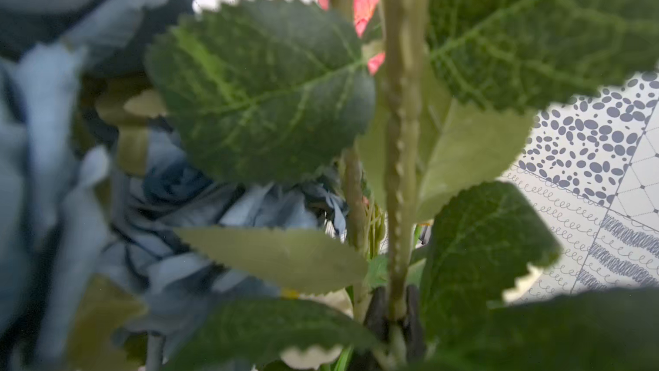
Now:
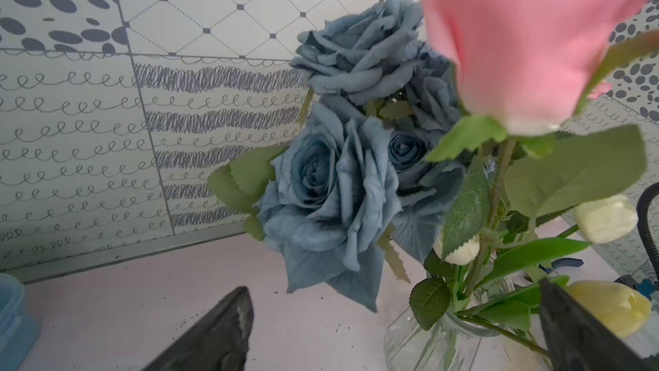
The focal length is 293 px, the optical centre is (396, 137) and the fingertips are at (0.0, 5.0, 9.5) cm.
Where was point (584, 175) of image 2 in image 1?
[454, 117]
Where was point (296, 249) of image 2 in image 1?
out of view
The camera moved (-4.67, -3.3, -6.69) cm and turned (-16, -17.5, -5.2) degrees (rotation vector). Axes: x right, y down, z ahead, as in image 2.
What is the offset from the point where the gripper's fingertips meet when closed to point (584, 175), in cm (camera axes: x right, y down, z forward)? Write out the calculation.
Same point in image 1: (454, 117)
Lens distortion: small
Without the rotation = (454, 117) rotated by (16, 17.5, 5.2) degrees = (570, 33)
Parallax in y = 33 - 175 = -142 px
Pixels from centre = 33 - 137 = -104 px
Depth = (focal length * move down - pixels from centre * move ahead) / parallax = (293 * (-3.3) - (-104) * (-6.69)) / (-142) = (-966.9 - 695.76) / (-142) = -1662.66 / (-142) = 11.7 cm
Right of the camera = (x - centre x) * depth / focal length = (584 - 396) * 11.7 / 293 = 7.5 cm
Down from the camera = (y - centre y) * depth / focal length = (175 - 137) * 11.7 / 293 = 1.5 cm
Offset = (right, down, depth) - fingertips = (7.5, 1.5, 11.7) - (0.0, 5.0, 9.5) = (7.5, -3.5, 2.2) cm
Between the fingers? no
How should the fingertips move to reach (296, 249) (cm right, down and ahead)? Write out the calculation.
Same point in image 1: out of view, so can't triangulate
Depth: about 13.0 cm
Right of the camera: about -4.5 cm
Down from the camera: about 4.7 cm
Offset = (right, down, depth) - fingertips = (-4.5, 4.7, 13.0) - (0.0, 5.0, 9.5) = (-4.5, -0.3, 3.5) cm
Between the fingers? no
